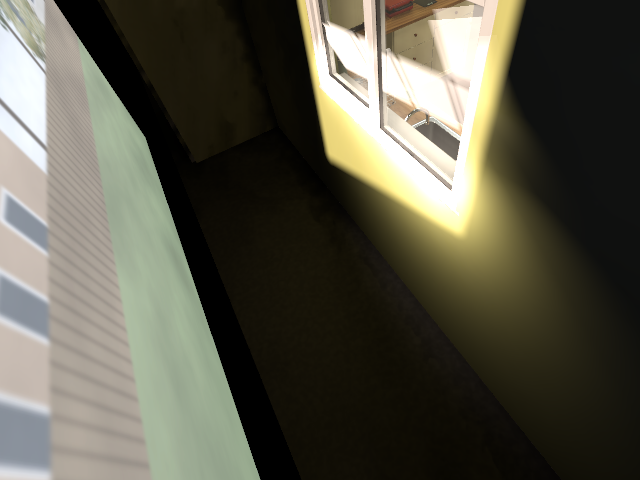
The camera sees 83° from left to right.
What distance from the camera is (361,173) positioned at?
2673 millimetres

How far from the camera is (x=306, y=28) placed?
2341 millimetres

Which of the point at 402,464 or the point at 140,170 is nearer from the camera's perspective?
the point at 402,464

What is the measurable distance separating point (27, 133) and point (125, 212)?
0.88 metres

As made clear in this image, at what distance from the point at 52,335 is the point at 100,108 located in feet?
9.49

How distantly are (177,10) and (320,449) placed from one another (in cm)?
376.5

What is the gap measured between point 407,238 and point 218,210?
2191 millimetres

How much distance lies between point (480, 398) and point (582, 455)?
0.68 m

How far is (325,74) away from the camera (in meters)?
2.47

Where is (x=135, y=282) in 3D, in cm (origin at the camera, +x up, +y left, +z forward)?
(-23.6, 102.4, 201.3)

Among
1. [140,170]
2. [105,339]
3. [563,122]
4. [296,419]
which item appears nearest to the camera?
[563,122]

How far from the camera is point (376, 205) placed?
8.869 ft

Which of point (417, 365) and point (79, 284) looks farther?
point (417, 365)

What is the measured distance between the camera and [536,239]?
1341mm

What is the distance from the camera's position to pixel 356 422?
242.8cm

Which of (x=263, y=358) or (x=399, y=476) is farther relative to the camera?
(x=263, y=358)

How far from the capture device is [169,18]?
3.27m

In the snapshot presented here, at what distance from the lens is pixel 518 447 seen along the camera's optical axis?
2.20 meters

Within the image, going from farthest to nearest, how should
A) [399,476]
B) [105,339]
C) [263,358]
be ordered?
[263,358] > [399,476] > [105,339]

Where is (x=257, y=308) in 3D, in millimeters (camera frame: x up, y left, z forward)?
(-579, 528, 3067)

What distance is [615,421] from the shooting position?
1.42 m

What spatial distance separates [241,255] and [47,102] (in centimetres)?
183.6

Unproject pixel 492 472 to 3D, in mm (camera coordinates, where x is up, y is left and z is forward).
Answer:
(-1378, -1022, 2150)
